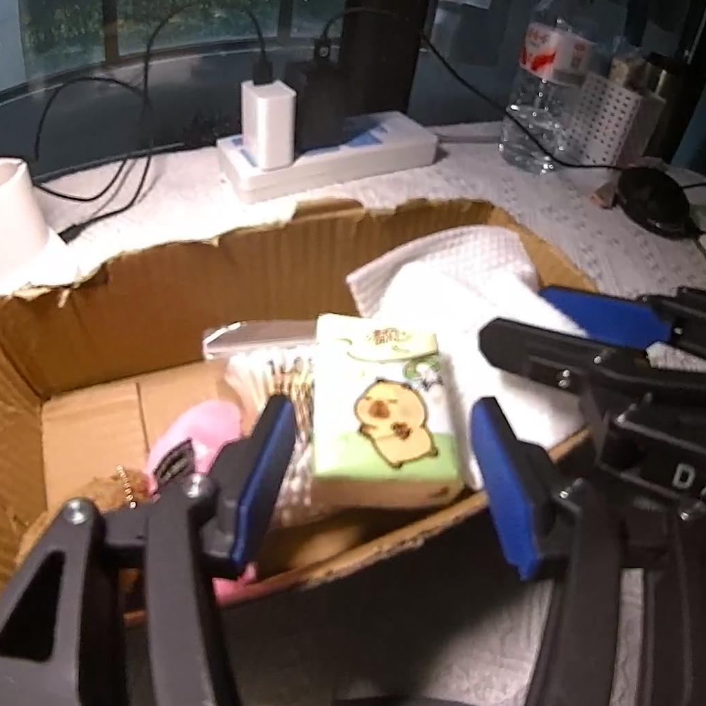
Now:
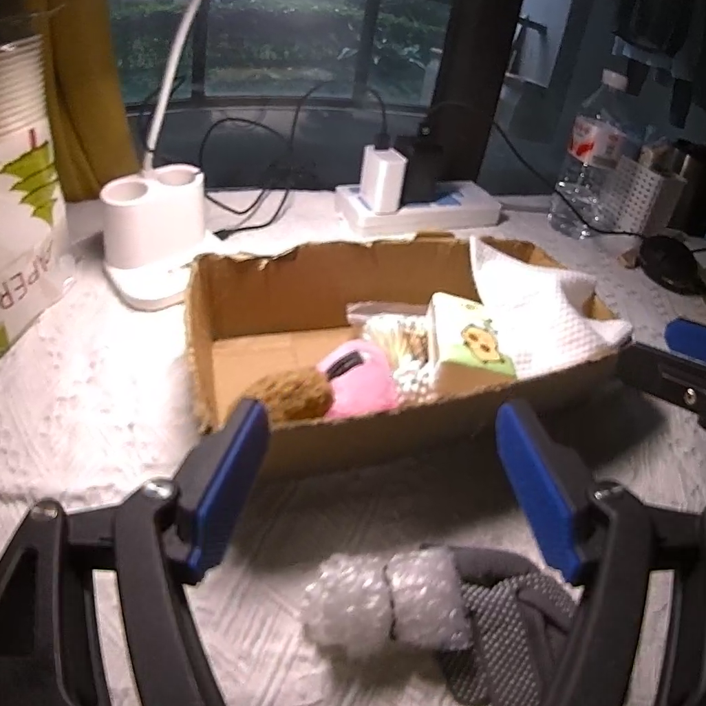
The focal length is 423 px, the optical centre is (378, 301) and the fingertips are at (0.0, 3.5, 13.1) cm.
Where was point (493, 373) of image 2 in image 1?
[416, 485]
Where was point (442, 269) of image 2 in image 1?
[348, 254]
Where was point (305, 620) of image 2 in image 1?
out of view
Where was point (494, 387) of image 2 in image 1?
[409, 542]
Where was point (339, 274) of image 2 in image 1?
[184, 287]
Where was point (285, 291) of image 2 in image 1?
[109, 325]
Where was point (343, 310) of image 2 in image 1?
[199, 340]
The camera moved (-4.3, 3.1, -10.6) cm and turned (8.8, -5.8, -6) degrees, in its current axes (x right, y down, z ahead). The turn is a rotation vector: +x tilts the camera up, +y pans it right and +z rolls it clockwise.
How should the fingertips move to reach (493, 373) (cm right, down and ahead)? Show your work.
Match in image 1: (416, 485)
Lens distortion: small
With the camera's turn undone = (416, 485) rotated by (-8.8, 5.8, 6) degrees = (440, 577)
Shift in y = 577 − 373 = 204 px
Pixels from centre = 577 − 301 = 276 px
Depth = (focal length × move down − pixels from centre × move ahead) / shift = (423 × 3.1 − 276 × (-10.6)) / 204 = (1311.3 − (-2925.6)) / 204 = 4236.9 / 204 = 20.8 cm
Right of the camera ≈ 5.9 cm
Down from the camera ≈ 3.7 cm
From the fingertips = (right, down, depth) − fingertips = (5.9, 3.7, 20.8) − (0.0, 3.5, 13.1) = (5.9, 0.2, 7.7) cm
Between the fingers? no
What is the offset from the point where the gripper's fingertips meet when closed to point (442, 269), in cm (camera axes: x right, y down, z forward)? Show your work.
Match in image 1: (348, 254)
Lens distortion: small
With the camera's turn undone = (348, 254) rotated by (-8.8, 5.8, 6) degrees = (393, 319)
Shift in y = 319 − 269 = 50 px
Pixels from centre = 319 − 301 = 18 px
Depth = (focal length × move down − pixels from centre × move ahead) / shift = (423 × 3.1 − 18 × (-10.6)) / 50 = (1311.3 − (-190.8)) / 50 = 1502.1 / 50 = 30.0 cm
Right of the camera = (x − centre x) × depth / focal length = (442 − 378) × 30.0 / 423 = 4.5 cm
Down from the camera = (y − centre y) × depth / focal length = (269 − 301) × 30.0 / 423 = -2.3 cm
From the fingertips = (right, down, depth) − fingertips = (4.5, -2.3, 30.0) − (0.0, 3.5, 13.1) = (4.5, -5.8, 16.9) cm
Between the fingers? no
